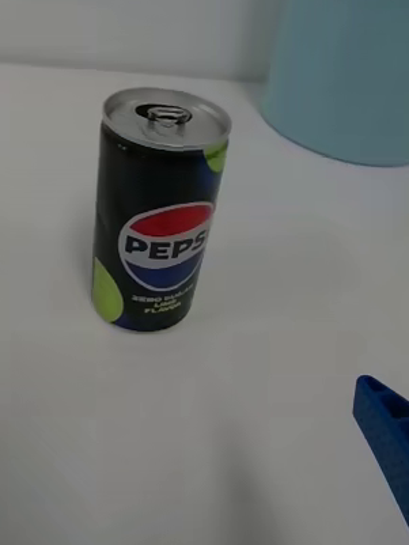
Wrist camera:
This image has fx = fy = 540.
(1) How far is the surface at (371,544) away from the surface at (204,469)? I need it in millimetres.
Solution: ~62 millimetres
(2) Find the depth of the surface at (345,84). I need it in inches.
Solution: ~15.5 inches
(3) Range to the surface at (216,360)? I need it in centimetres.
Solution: ~24.9 centimetres
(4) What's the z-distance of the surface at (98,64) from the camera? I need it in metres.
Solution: ~0.494 metres
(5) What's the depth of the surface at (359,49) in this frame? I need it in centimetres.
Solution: ~37.5 centimetres
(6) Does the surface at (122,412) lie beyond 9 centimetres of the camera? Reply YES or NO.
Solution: YES
